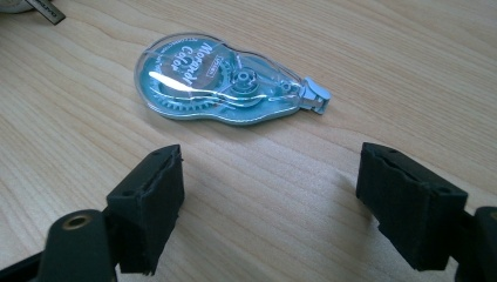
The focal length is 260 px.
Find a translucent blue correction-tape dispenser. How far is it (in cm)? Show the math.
Location: (226, 88)
Edge pixels: (134, 71), (326, 90)
Apparent span = √((326 − 134)² + (90 − 71)²) = 193 px
True span ≈ 9.2 cm
Distance from the camera = focal length × true span / apparent span = 260 × 9.2 / 193 = 12.4 cm
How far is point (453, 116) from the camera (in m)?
0.12
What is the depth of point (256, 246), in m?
0.10
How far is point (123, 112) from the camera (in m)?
0.13
